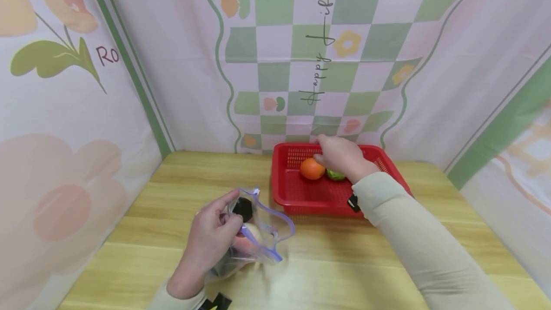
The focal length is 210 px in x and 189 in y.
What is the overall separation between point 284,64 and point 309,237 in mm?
504

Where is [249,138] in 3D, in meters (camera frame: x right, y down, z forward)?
(-0.095, -0.066, 0.753)

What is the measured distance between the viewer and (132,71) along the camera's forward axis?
0.567m

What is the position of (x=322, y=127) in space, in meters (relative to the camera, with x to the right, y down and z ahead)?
(0.155, -0.102, 0.695)

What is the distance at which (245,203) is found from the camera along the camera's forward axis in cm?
48.1

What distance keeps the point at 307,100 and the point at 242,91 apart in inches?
7.60

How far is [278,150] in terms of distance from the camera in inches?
26.13

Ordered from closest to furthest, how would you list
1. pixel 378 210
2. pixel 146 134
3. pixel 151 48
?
1. pixel 378 210
2. pixel 151 48
3. pixel 146 134

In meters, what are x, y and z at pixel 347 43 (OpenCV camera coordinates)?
(0.165, -0.286, 0.489)

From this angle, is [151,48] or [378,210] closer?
[378,210]

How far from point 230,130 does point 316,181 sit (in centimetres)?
35.7

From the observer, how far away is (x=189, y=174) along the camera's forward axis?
708mm

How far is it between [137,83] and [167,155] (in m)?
0.310

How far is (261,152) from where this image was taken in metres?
0.802

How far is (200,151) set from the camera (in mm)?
813

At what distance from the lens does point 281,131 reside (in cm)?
71.1

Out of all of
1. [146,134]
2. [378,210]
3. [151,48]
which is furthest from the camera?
[146,134]

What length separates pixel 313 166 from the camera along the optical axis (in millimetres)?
655

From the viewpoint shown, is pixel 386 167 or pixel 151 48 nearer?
pixel 151 48

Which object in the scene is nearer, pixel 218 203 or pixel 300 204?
pixel 218 203

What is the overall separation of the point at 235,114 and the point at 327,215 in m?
0.440

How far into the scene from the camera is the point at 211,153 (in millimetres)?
819

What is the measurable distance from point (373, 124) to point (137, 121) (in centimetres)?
71.7
